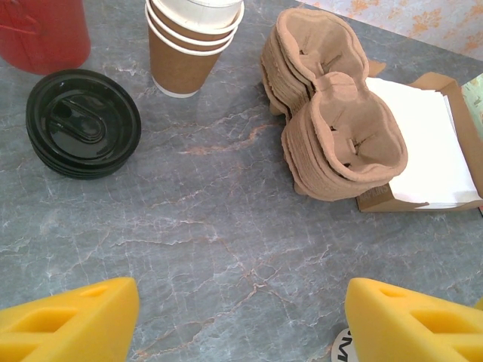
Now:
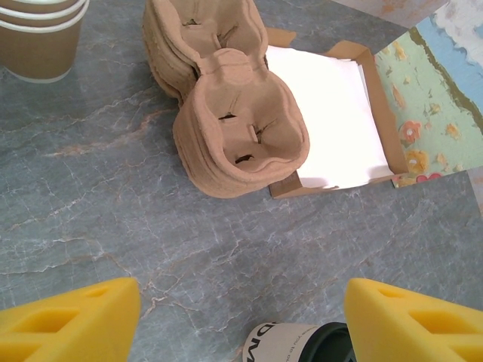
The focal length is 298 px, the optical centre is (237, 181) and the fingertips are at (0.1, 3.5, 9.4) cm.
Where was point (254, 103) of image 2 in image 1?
[354, 120]
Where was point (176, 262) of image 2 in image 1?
[274, 255]
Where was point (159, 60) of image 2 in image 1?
[276, 81]
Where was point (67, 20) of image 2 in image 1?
[218, 48]
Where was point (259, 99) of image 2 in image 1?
[359, 115]
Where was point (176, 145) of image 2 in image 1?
[285, 151]
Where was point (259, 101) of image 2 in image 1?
[359, 117]
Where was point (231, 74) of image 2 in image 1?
[340, 92]
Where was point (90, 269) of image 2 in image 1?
[207, 249]
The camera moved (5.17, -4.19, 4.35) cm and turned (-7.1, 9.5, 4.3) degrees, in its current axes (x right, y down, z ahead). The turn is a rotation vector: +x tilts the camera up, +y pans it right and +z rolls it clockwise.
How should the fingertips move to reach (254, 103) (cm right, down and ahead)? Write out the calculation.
Match in image 1: (354, 120)
Lens distortion: small
With the camera's turn undone = (354, 120) rotated by (7.1, -9.5, -4.3) degrees = (297, 77)
Shift in x = 297 − 254 = 43 px
Pixels from centre = 297 − 237 = 60 px
Depth = (focal length × move right − pixels from centre × move ahead) ÷ shift = (298 × 5.17 − 60 × 4.35) ÷ 43 = (1540.66 − 261) ÷ 43 = 1279.66 ÷ 43 = 29.8 cm
Right of the camera = (x − centre x) × depth ÷ focal length = (254 − 237) × 29.8 ÷ 298 = 1.7 cm
Down from the camera = (y − centre y) × depth ÷ focal length = (103 − 181) × 29.8 ÷ 298 = -7.8 cm
Offset = (right, down, depth) − fingertips = (1.7, -7.8, 29.8) − (0.1, 3.5, 9.4) = (1.6, -11.3, 20.4) cm
Between the fingers? no
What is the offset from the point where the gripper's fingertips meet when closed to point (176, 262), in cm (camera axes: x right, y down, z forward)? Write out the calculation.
Match in image 1: (274, 255)
Lens distortion: small
With the camera's turn undone = (274, 255) rotated by (7.1, -9.5, -4.3) degrees = (228, 215)
Shift in x = 228 − 176 = 52 px
Pixels from centre = 228 − 237 = -9 px
Depth = (focal length × move right − pixels from centre × move ahead) ÷ shift = (298 × 5.17 − (-9) × 4.35) ÷ 52 = (1540.66 − (-39.15)) ÷ 52 = 1579.81 ÷ 52 = 30.4 cm
Right of the camera = (x − centre x) × depth ÷ focal length = (176 − 237) × 30.4 ÷ 298 = -6.2 cm
Down from the camera = (y − centre y) × depth ÷ focal length = (262 − 181) × 30.4 ÷ 298 = 8.3 cm
Offset = (right, down, depth) − fingertips = (-6.2, 8.3, 30.4) − (0.1, 3.5, 9.4) = (-6.3, 4.8, 21.0) cm
Between the fingers? no
